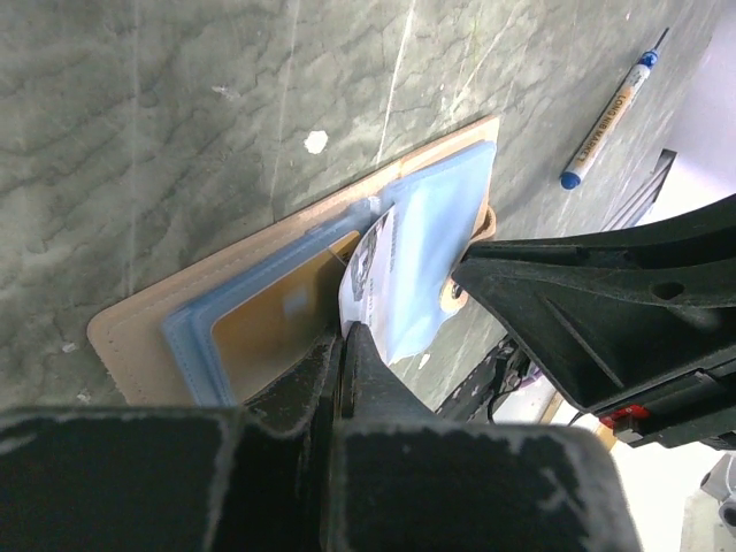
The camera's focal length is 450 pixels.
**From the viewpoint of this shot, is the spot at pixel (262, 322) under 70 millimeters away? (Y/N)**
N

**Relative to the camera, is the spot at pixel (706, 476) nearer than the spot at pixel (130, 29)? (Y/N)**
N

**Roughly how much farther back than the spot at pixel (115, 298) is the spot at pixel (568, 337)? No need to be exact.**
approximately 84 millimeters

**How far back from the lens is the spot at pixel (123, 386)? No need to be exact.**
approximately 109 millimeters

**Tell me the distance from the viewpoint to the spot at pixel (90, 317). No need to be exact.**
approximately 96 millimeters

